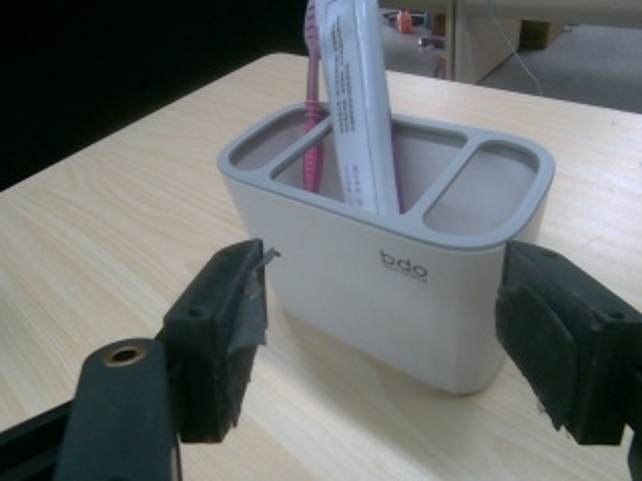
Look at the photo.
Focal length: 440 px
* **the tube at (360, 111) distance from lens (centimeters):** 20.3
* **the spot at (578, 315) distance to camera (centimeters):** 7.0
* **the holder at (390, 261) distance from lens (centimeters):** 17.5
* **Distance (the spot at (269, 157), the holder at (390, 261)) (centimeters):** 10.4
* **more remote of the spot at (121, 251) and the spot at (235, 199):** spot at (121, 251)
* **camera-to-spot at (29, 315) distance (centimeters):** 33.1
